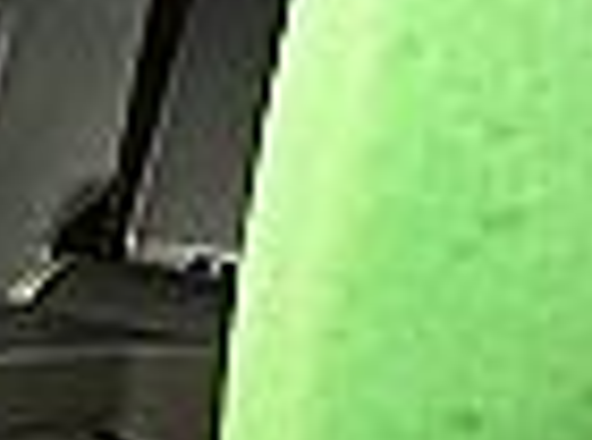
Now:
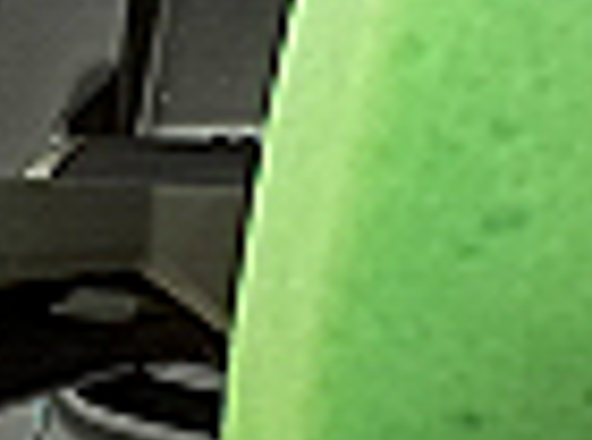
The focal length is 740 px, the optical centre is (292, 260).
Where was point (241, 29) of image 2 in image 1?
[232, 159]
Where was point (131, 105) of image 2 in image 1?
[121, 220]
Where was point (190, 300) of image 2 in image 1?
out of view
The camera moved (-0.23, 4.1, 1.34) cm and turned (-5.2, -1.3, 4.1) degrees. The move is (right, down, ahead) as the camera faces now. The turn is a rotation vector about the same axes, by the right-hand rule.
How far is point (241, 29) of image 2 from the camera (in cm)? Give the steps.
Same point in image 1: (232, 159)
Lens distortion: small
Corrected for the turn = (232, 159) rotated by (5.2, 1.3, -4.1) degrees = (238, 94)
Parallax in y = 94 − 29 = 65 px
Pixels from centre = 94 − 260 = -166 px
Depth = (focal length × move down − pixels from centre × move ahead) / parallax = (740 × 4.1 − (-166) × 1.34) / 65 = (3034 − (-222.44)) / 65 = 3256.44 / 65 = 50.1 cm
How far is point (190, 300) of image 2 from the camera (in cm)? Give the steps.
Same point in image 1: out of view, so can't triangulate
Depth ≈ 29.6 cm
